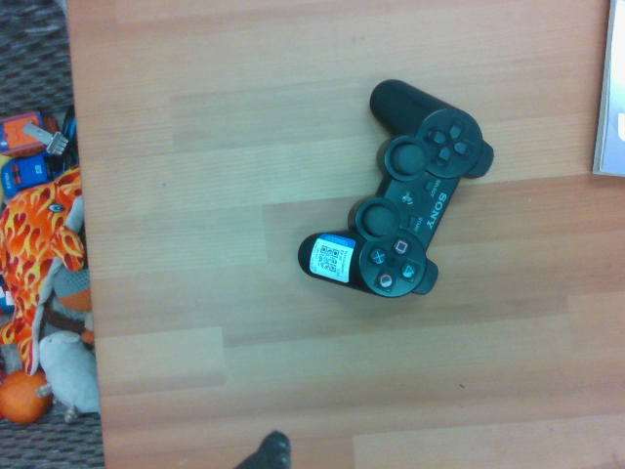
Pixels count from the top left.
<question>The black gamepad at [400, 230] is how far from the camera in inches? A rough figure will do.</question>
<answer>14 inches</answer>
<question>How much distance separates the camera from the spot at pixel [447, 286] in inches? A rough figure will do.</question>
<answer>16 inches</answer>
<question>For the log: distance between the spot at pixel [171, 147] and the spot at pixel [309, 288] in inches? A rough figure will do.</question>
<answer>5 inches</answer>
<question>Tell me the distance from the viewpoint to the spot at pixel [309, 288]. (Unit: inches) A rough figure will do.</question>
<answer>16 inches</answer>
